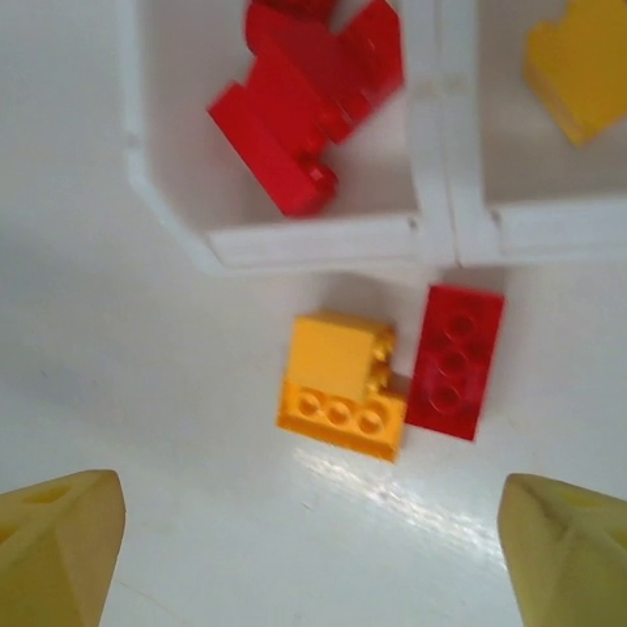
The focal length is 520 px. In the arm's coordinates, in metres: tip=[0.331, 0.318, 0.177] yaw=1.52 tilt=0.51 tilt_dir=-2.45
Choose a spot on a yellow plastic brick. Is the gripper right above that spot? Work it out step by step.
Yellow plastic brick: at (596, 59)
Spot straight below the gripper: (426, 362)
Gap right in the picture: about 0.057 m
Gap up in the picture: about 0.114 m
Picture right, in the arm's axes = (cos(yaw), sin(yaw)) = (cos(1.52), sin(1.52)) = (0.051, 0.999)
Picture up, in the arm's axes = (-sin(yaw), cos(yaw)) = (-0.999, 0.051)
Move = gap right * picture right + gap up * picture up = 0.057 * (0.051, 0.999) + 0.114 * (-0.999, 0.051) = (-0.111, 0.063) m
New position = tip + move = (0.331, 0.318) + (-0.111, 0.063) = (0.220, 0.381) m
Distance to move = sqrt((-0.111)^2 + 0.063^2) = 0.128 m
Lined up (within 0.02 m)? 0.128 >= 0.02, so no
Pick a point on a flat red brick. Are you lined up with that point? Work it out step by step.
Flat red brick: at (455, 359)
Spot straight below the gripper: (426, 362)
Gap right in the picture: about 0.012 m
Gap up in the picture: about 0.003 m
Picture right, in the arm's axes = (cos(yaw), sin(yaw)) = (cos(1.52), sin(1.52)) = (0.051, 0.999)
Picture up, in the arm's axes = (-sin(yaw), cos(yaw)) = (-0.999, 0.051)
Move = gap right * picture right + gap up * picture up = 0.012 * (0.051, 0.999) + 0.003 * (-0.999, 0.051) = (-0.002, 0.012) m
New position = tip + move = (0.331, 0.318) + (-0.002, 0.012) = (0.329, 0.330) m
Distance to move = sqrt((-0.002)^2 + 0.012^2) = 0.012 m
Lined up (within 0.02 m)? 0.012 < 0.02, so yes
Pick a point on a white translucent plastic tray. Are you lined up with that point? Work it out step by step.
White translucent plastic tray: at (308, 242)
Spot straight below the gripper: (426, 362)
Gap right in the picture: about -0.048 m
Gap up in the picture: about 0.052 m
Picture right, in the arm's axes = (cos(yaw), sin(yaw)) = (cos(1.52), sin(1.52)) = (0.051, 0.999)
Picture up, in the arm's axes = (-sin(yaw), cos(yaw)) = (-0.999, 0.051)
Move = gap right * picture right + gap up * picture up = -0.048 * (0.051, 0.999) + 0.052 * (-0.999, 0.051) = (-0.054, -0.045) m
New position = tip + move = (0.331, 0.318) + (-0.054, -0.045) = (0.277, 0.273) m
Distance to move = sqrt((-0.054)^2 + (-0.045)^2) = 0.070 m
Lined up (within 0.02 m)? 0.070 >= 0.02, so no
